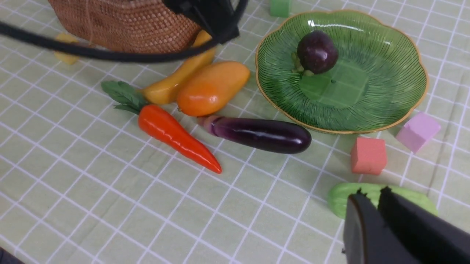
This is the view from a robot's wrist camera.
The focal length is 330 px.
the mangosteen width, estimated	5.4 cm.
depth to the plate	51.4 cm.
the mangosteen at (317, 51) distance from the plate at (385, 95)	13.0 cm.
